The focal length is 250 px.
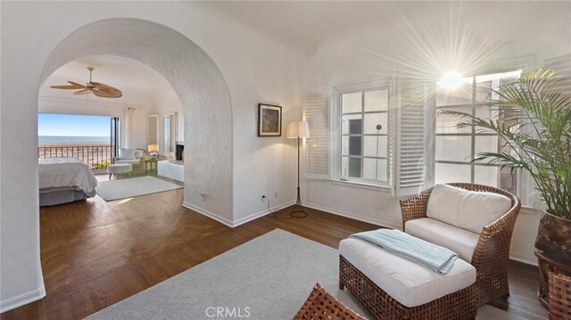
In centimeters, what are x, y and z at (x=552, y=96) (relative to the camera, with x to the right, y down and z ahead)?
(225, -53, 211)

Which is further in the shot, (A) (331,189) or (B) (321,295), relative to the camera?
(A) (331,189)

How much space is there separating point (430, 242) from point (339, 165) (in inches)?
87.1

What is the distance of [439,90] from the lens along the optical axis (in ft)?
10.4

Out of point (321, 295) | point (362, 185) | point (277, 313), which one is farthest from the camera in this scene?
point (362, 185)

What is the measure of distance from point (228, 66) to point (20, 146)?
222cm

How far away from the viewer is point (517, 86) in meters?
2.58

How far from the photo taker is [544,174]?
75.5 inches

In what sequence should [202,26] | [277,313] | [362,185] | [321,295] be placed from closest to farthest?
1. [321,295]
2. [277,313]
3. [202,26]
4. [362,185]

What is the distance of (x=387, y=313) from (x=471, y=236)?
106 cm

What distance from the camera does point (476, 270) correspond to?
1.79m

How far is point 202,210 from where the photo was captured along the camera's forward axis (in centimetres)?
405

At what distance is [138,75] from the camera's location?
6.06 metres

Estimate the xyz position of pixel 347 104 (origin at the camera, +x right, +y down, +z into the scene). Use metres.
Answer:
(1.00, -0.89, 4.05)

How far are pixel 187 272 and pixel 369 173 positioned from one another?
2.80 metres

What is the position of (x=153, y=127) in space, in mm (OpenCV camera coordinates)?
(-4646, -1134, 8836)

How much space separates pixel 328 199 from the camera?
4.20 meters

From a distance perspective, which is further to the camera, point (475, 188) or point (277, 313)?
point (475, 188)

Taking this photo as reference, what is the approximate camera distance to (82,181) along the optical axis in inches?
184

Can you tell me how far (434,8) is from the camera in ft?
9.55

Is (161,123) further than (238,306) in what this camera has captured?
Yes

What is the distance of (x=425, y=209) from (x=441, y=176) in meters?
0.96

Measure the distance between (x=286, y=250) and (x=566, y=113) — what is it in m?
2.60
